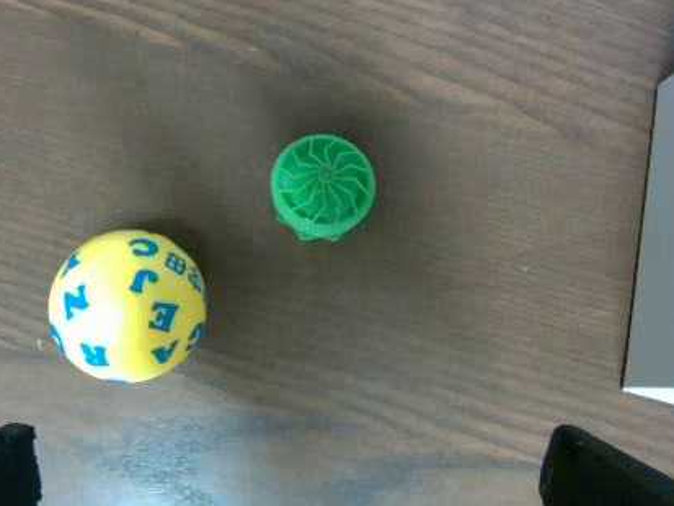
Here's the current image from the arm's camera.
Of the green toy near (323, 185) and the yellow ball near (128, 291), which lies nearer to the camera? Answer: The yellow ball.
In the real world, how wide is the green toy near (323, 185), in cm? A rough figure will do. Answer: 5 cm.
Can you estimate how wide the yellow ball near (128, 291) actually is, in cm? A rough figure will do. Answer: 6 cm.
